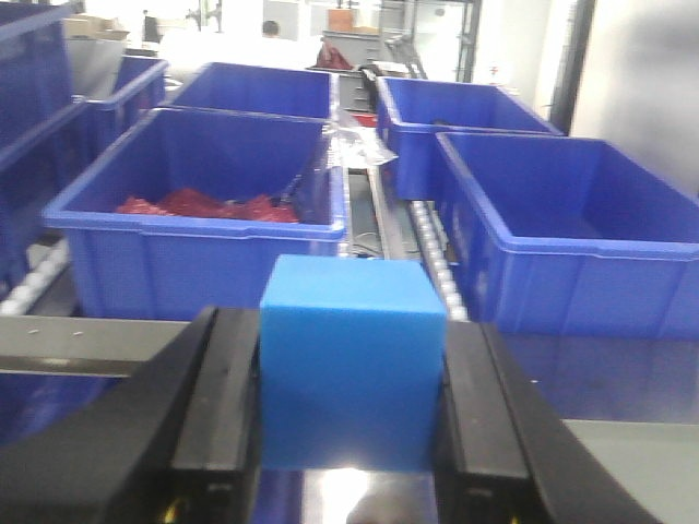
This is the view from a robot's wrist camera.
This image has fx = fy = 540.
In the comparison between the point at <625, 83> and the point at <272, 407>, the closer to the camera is the point at <272, 407>.
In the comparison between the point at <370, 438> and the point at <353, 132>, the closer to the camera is the point at <370, 438>.
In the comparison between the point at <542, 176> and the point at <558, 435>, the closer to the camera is the point at <558, 435>.
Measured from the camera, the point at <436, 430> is 98 mm away.
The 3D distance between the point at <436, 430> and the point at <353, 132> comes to 859 mm.
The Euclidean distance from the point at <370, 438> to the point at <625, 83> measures 1288 mm.
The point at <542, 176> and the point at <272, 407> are 1090 mm apart.
